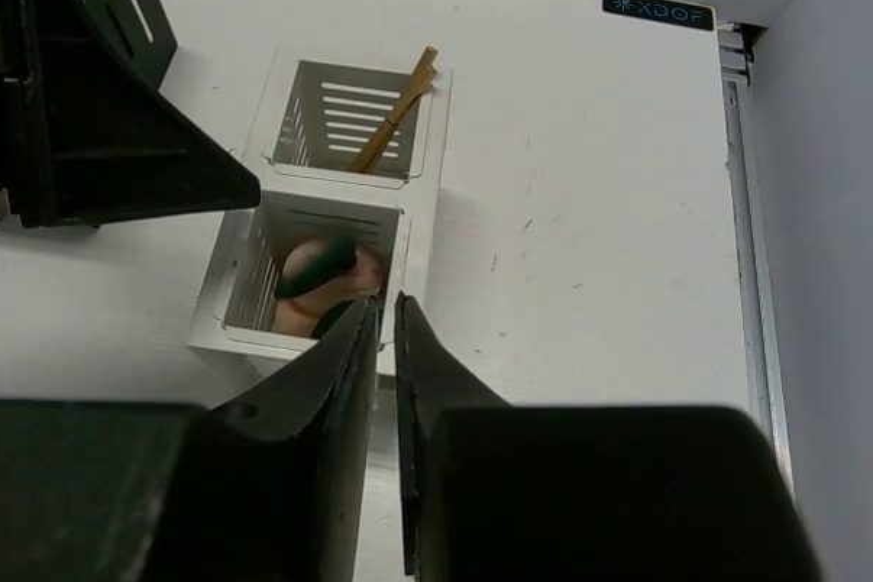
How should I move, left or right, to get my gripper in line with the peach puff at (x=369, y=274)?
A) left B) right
A
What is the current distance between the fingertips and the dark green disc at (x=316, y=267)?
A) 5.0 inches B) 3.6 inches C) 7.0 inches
C
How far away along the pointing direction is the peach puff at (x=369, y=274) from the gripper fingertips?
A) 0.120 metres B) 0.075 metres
A
